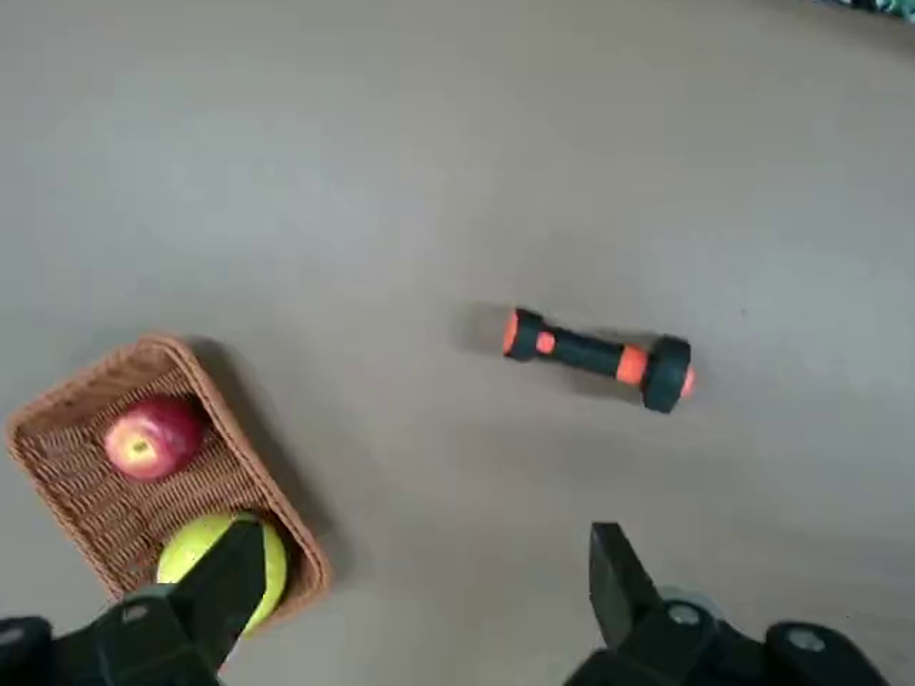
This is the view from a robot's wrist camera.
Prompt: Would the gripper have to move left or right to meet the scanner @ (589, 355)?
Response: right

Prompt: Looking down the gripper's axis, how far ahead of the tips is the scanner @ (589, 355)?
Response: 35.4 centimetres

